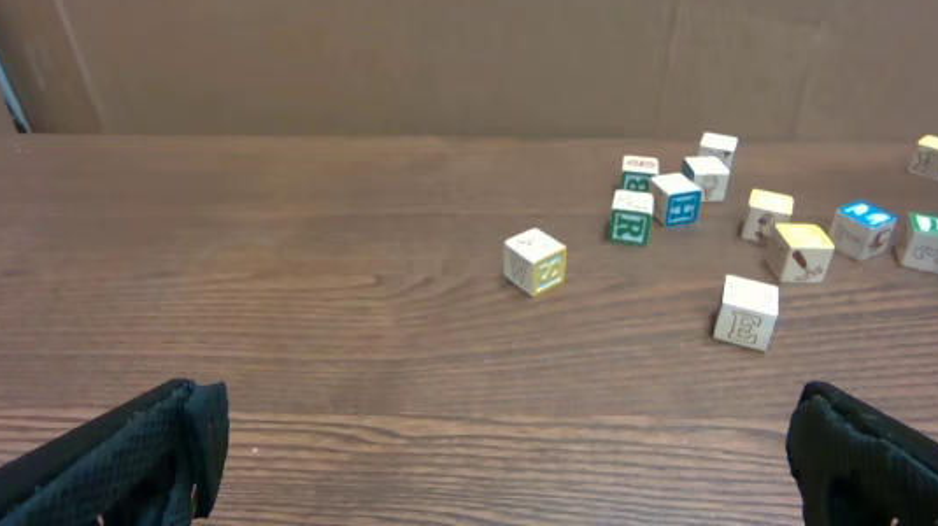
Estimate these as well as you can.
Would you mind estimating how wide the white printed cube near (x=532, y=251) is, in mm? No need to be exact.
49 mm
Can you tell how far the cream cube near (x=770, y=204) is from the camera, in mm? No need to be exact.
432 mm
